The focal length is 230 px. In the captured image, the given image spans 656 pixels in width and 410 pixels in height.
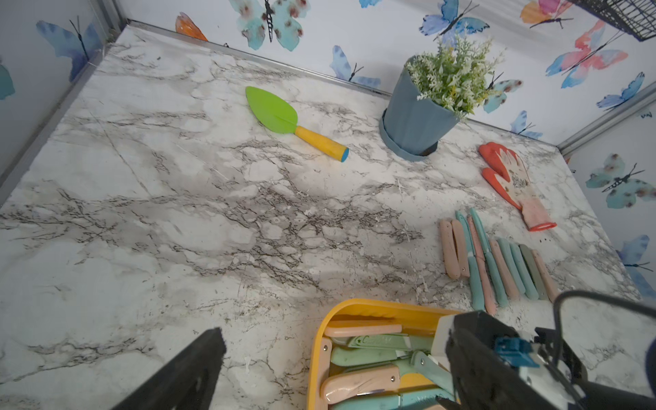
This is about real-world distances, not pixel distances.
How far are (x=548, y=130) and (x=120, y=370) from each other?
103.8 centimetres

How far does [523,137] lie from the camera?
68.0 centimetres

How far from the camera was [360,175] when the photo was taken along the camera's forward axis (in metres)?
0.422

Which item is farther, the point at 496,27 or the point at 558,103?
the point at 558,103

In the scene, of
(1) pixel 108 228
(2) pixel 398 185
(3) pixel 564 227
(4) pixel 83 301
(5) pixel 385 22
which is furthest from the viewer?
(3) pixel 564 227

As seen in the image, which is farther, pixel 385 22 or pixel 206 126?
pixel 385 22

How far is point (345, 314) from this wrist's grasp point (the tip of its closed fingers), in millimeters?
179

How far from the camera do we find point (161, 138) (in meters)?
0.336

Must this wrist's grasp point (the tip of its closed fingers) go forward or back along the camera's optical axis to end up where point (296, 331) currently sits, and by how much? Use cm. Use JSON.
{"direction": "forward", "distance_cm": 18.8}

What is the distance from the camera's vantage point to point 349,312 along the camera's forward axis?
0.261 metres

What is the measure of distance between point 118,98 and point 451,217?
1.921 ft

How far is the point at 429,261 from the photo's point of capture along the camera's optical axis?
38.7 cm

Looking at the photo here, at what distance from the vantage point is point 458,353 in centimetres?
8.5

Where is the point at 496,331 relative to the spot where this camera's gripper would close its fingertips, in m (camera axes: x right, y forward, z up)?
(0.099, 0.042, -0.018)

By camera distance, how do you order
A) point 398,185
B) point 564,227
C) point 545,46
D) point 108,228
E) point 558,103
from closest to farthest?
point 108,228 < point 398,185 < point 545,46 < point 564,227 < point 558,103

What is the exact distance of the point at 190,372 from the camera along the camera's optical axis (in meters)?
0.075

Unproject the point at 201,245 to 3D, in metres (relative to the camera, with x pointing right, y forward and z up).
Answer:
(-0.165, 0.293, -0.044)

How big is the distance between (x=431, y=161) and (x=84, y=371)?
0.582 meters

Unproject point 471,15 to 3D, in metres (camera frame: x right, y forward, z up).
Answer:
(0.282, 0.464, 0.365)

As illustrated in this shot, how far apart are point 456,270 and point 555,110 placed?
59.2cm

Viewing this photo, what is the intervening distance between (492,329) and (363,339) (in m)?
0.146

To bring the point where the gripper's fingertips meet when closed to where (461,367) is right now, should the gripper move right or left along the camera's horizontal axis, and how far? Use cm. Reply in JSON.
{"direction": "right", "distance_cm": 4.7}

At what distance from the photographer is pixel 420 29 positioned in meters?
0.481

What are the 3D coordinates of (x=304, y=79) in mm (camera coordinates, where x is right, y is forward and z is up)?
(-56, 492, 260)

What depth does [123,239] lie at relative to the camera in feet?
0.889

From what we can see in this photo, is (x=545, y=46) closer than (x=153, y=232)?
No

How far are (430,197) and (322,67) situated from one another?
36.7 centimetres
